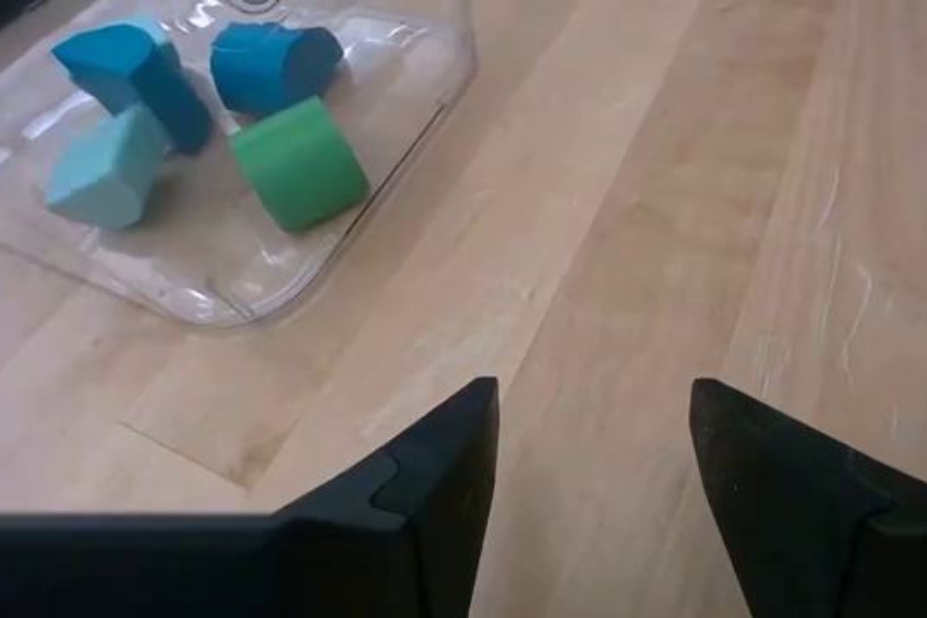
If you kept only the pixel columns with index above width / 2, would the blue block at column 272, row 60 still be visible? No
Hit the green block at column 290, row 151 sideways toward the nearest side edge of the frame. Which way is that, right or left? Left
